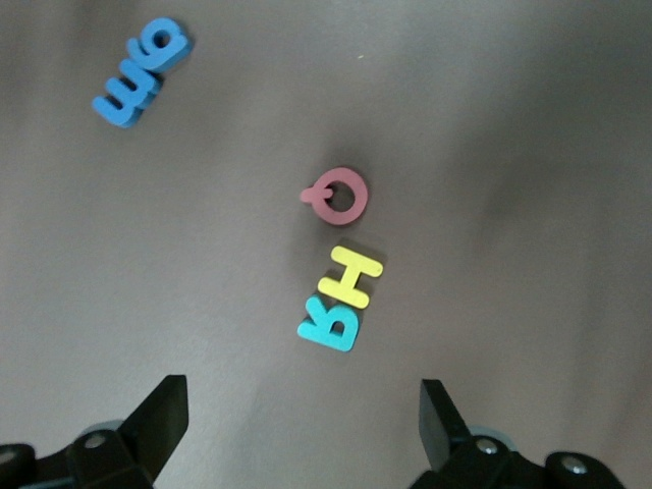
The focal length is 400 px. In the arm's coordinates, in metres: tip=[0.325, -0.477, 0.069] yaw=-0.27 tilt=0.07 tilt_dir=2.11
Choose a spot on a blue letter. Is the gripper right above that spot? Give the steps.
Blue letter: pixel (318, 331)
Where the gripper would land: (318, 344)
Gap right in the image ≈ 0.000 m
Gap up in the image ≈ 0.009 m
Image right, in the arm's axes = (cos(yaw), sin(yaw)) = (cos(-0.27), sin(-0.27)) = (0.964, -0.267)
Image up, in the arm's axes = (-sin(yaw), cos(yaw)) = (0.267, 0.964)
Move = gap right × image right + gap up × image up = 0.000 × (0.964, -0.267) + 0.009 × (0.267, 0.964) = (0.002, 0.009) m
Goal = tip + move = (0.325, -0.477) + (0.002, 0.009) = (0.327, -0.468) m
Length of the move = √(0.002² + 0.009²) = 0.009 m
Lined up (within 0.02 m)? 0.009 < 0.02, so yes
